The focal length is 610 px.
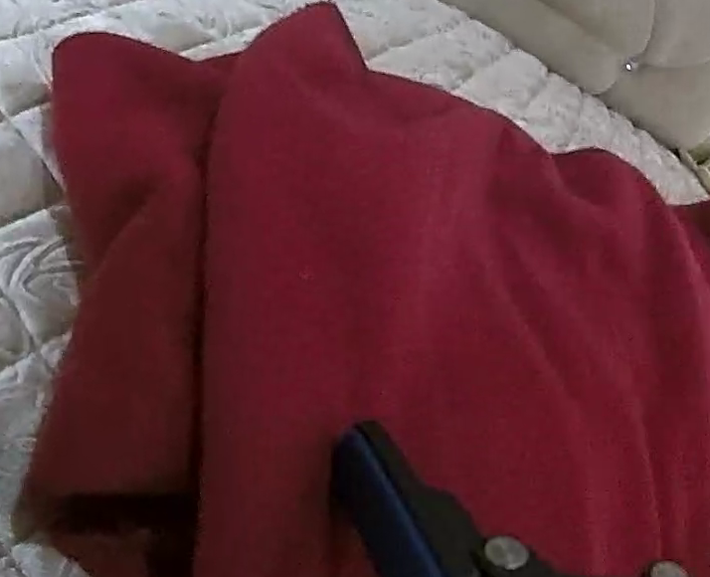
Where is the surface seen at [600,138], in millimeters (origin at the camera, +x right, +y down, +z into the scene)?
(177, -98, 394)

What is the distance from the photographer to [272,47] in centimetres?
16.6

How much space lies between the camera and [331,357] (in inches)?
4.66

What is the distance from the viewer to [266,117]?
0.145 meters

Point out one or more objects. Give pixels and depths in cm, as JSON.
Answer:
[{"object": "dark red garment", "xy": [437, 344], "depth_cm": 14.1}]

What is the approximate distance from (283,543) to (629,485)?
10.7cm

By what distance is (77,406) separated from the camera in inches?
3.80

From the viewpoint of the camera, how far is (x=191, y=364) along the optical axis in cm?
10.8

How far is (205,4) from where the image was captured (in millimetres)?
233

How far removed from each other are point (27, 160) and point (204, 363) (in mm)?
92

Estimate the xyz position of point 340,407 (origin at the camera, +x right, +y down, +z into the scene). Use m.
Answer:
(-0.002, 0.022, 0.115)

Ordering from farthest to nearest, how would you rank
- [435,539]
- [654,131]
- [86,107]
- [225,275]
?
1. [654,131]
2. [86,107]
3. [225,275]
4. [435,539]

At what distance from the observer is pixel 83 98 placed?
14.1cm

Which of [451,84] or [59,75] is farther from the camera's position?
[451,84]

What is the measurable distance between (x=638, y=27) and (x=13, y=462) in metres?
0.507

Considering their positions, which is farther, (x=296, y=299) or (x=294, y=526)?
(x=296, y=299)

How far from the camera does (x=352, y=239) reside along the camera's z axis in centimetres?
13.6

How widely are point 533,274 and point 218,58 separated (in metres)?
0.133
